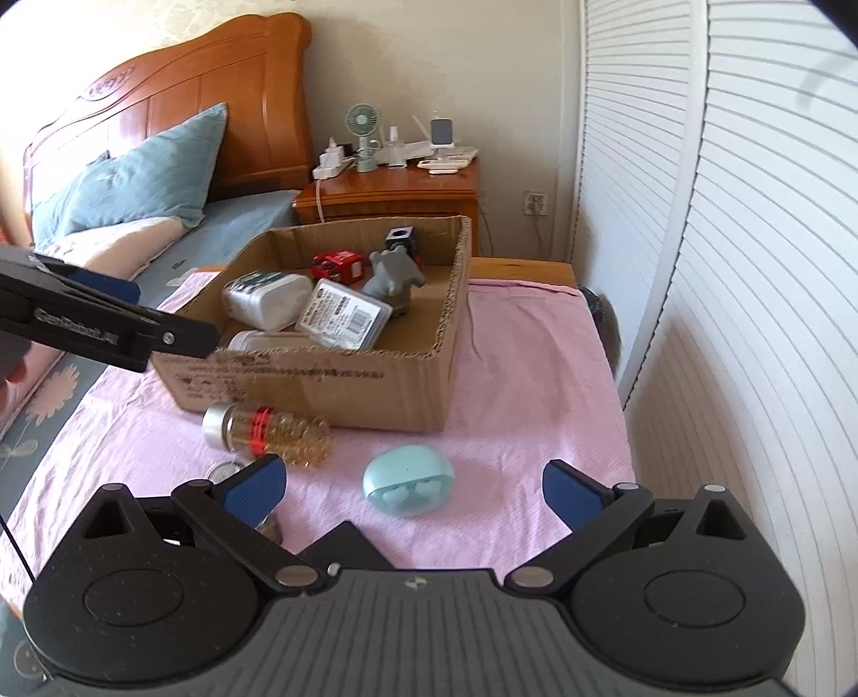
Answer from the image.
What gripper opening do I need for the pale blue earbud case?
about 59 millimeters
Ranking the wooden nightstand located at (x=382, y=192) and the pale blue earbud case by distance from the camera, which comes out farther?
the wooden nightstand
